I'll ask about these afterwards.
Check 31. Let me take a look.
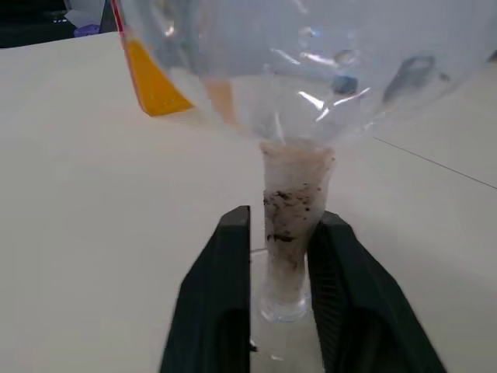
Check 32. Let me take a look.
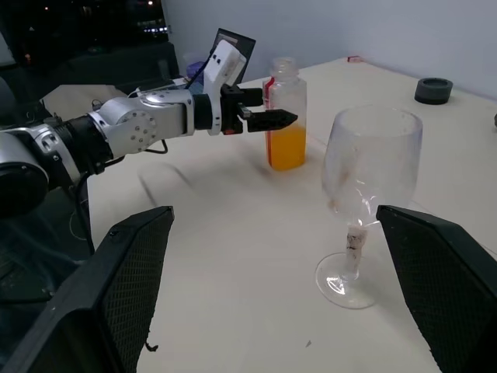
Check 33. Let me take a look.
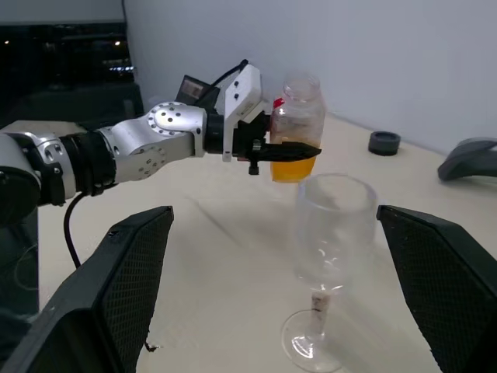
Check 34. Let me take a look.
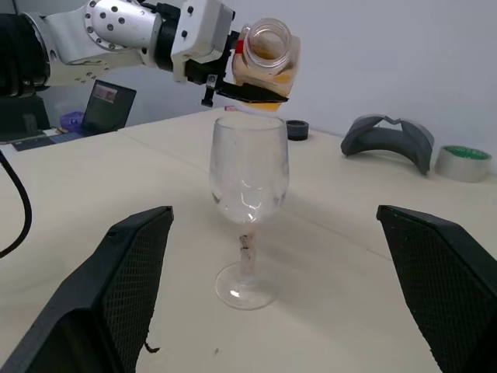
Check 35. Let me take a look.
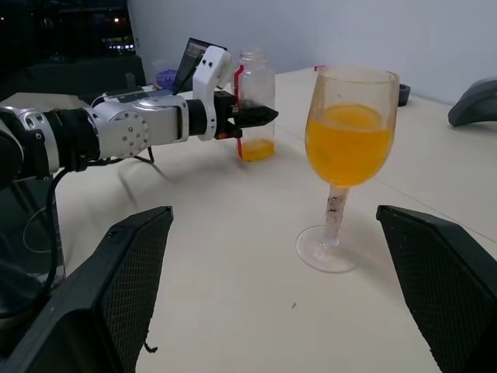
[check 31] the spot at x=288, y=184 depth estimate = 7.3 cm
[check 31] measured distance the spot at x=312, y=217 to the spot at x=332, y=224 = 0.6 cm
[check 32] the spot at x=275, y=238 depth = 35.9 cm
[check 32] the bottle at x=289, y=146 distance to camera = 44.6 cm
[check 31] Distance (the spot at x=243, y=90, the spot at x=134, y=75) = 21.0 cm
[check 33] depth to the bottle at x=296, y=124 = 34.1 cm
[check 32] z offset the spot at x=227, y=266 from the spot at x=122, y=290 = 26.7 cm
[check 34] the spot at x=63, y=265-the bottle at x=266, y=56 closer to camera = The bottle at x=266, y=56
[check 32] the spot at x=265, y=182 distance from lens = 44.5 cm
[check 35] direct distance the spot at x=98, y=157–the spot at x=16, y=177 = 7.6 cm
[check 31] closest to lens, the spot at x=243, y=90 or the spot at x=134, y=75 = The spot at x=243, y=90
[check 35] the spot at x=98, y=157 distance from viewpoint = 33.3 cm
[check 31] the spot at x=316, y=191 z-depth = 7.4 cm
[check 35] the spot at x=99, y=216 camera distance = 36.3 cm
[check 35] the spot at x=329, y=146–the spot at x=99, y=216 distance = 28.0 cm
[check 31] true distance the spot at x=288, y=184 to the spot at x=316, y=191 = 0.7 cm
